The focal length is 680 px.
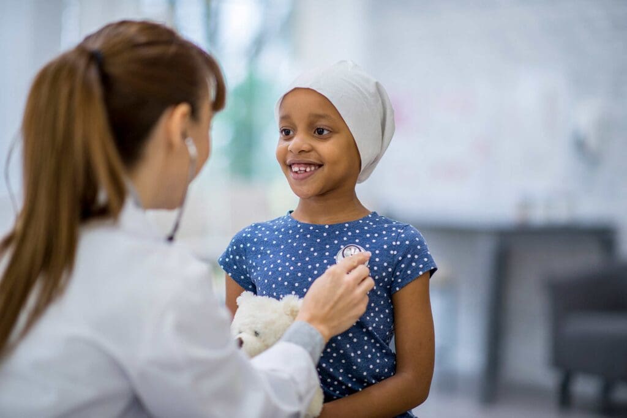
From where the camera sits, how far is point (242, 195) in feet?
16.1

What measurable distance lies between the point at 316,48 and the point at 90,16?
1.85m

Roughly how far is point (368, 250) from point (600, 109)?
3595 mm

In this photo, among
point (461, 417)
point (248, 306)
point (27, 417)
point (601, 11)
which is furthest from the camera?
point (601, 11)

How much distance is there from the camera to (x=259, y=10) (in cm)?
517

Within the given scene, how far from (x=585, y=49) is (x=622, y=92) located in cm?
37

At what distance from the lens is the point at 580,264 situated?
4309 mm

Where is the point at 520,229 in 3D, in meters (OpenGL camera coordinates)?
(1.22, -0.12, -4.02)

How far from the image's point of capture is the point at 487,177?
15.8 feet

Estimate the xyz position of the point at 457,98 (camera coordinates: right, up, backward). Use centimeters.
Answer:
(103, 79, -490)

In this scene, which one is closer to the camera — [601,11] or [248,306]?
[248,306]

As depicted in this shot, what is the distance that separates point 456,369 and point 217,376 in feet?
13.7

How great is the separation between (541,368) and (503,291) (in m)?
0.91

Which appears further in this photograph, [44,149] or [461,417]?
[461,417]

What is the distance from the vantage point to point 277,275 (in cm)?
130

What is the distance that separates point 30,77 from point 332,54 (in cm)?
240

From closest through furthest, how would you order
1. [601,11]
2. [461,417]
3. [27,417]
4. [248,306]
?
[27,417]
[248,306]
[461,417]
[601,11]

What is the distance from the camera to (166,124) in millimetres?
985

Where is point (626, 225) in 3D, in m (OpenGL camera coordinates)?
(1.96, -0.10, -4.29)

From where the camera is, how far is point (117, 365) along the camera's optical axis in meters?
0.90

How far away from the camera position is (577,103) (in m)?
4.48

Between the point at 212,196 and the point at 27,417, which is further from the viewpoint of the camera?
the point at 212,196

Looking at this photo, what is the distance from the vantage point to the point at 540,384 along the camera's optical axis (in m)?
4.57
